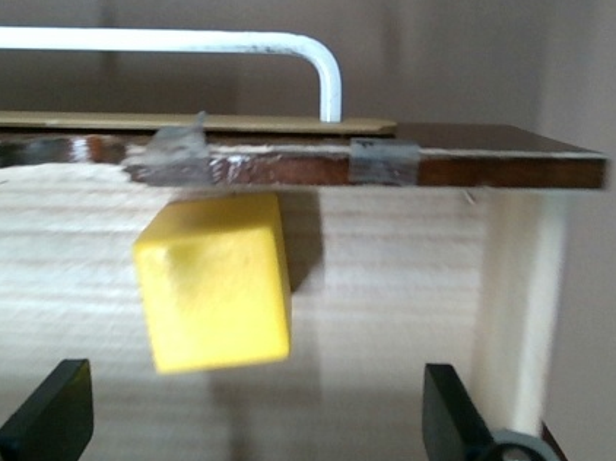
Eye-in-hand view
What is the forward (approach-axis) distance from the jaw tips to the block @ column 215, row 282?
Looks like 3.2 centimeters.

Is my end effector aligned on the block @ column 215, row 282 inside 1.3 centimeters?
Nope.

